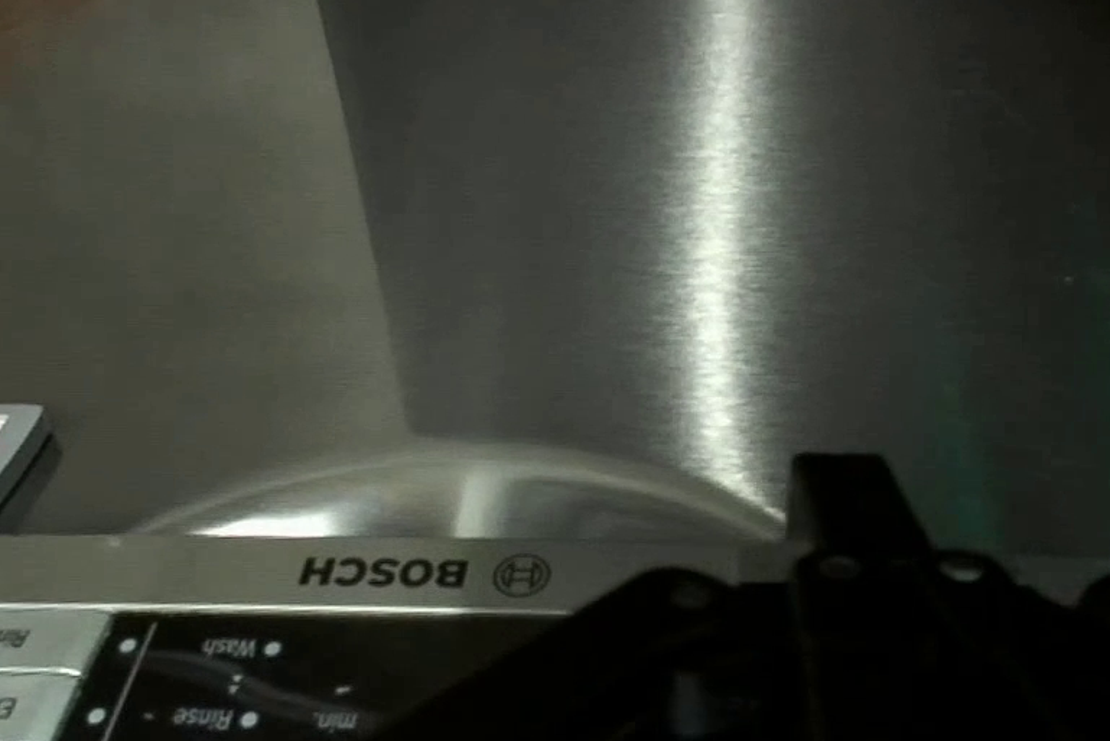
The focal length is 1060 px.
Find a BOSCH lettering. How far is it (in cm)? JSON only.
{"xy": [342, 571], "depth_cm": 21.4}
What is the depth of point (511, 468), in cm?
26.7
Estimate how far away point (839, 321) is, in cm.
32.1
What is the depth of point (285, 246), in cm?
36.5
